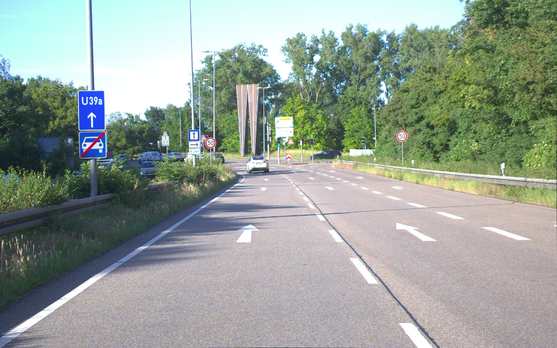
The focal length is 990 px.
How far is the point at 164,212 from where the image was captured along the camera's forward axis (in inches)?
967

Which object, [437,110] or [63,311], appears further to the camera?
[437,110]

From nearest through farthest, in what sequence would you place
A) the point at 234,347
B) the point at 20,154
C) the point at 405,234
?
the point at 234,347 < the point at 405,234 < the point at 20,154

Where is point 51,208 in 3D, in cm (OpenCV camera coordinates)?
(-367, 63, 1625)

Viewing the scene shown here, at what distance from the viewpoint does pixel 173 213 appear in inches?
1019

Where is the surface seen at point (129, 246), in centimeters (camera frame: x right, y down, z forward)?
(-261, 134, 1765)

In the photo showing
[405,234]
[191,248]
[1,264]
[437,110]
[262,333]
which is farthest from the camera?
[437,110]

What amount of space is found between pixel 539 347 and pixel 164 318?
3549 mm

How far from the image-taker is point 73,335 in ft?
28.3

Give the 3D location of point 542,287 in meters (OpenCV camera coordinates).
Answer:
(3.16, 1.39, 11.82)

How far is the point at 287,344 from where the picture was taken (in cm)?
830

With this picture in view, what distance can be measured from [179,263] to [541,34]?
32.2m

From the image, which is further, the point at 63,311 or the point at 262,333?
the point at 63,311

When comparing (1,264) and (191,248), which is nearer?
(1,264)

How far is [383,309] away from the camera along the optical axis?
10.2m

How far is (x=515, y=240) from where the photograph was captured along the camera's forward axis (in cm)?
1849

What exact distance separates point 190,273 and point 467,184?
31.3m

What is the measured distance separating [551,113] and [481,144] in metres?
17.2

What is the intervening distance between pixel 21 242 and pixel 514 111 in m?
45.0

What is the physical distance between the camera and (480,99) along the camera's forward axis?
2392 inches

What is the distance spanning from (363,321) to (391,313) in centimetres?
66

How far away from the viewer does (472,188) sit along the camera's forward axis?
42129mm

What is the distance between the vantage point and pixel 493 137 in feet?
183
